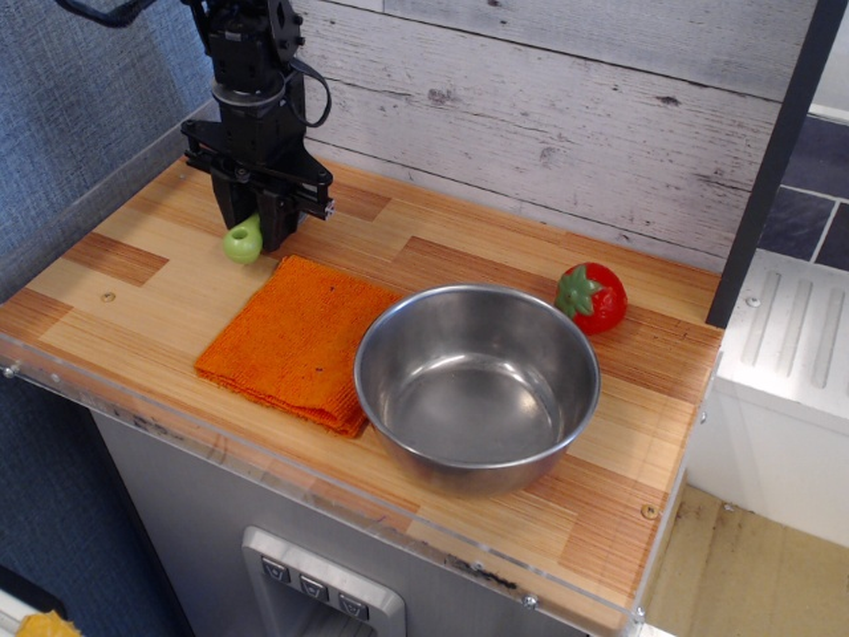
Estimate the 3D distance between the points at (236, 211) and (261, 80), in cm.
10.4
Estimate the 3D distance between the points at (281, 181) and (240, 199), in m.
0.04
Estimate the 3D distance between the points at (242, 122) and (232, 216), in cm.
7.5
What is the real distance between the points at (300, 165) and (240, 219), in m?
0.07
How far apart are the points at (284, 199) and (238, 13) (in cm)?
10.5
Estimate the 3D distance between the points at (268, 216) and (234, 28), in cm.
11.4
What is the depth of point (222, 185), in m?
0.48
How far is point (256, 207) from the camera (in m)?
0.53
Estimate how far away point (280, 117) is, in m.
0.46
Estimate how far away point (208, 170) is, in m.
0.50
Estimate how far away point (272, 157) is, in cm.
46.7
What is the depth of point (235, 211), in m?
0.50
